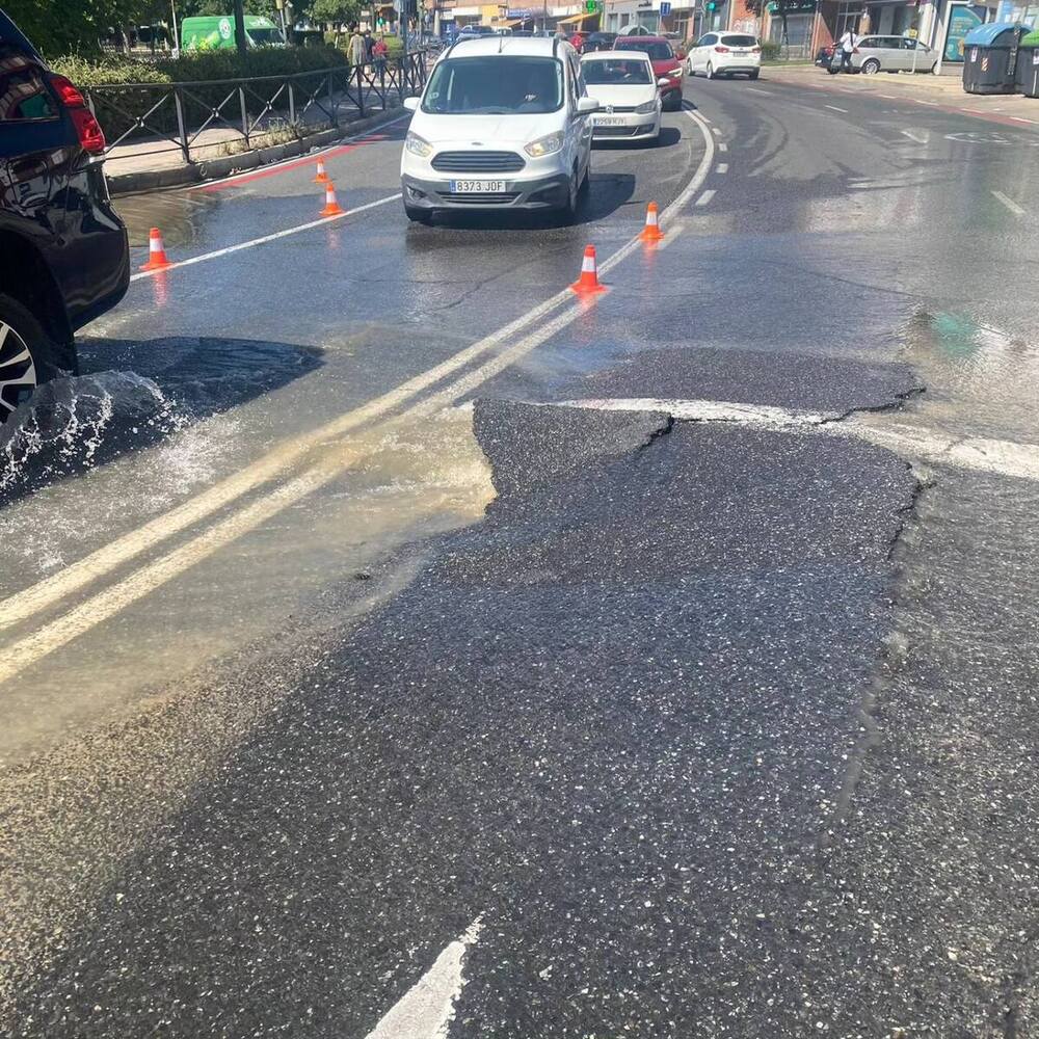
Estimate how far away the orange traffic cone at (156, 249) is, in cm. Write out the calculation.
Edges: (156, 227), (148, 271)
Physical size ~ 41.3 cm
Size in the image = sqrt((156 - 148)**2 + (271 - 227)**2) = 45 px
Focal length ~ 1120 px
Depth = focal length * physical size / size in the image = 1120 * 41.3 / 45 = 1027.9 cm
